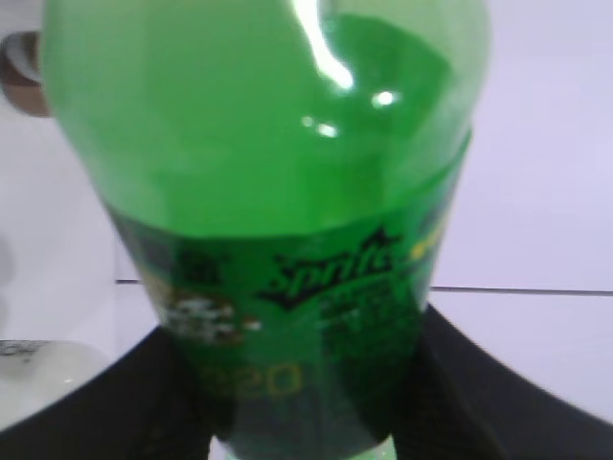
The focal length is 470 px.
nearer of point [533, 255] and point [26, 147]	point [26, 147]
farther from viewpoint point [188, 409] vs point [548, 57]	point [548, 57]
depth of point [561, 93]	35.3 cm
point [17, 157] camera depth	30.7 cm
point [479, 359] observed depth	8.0 cm
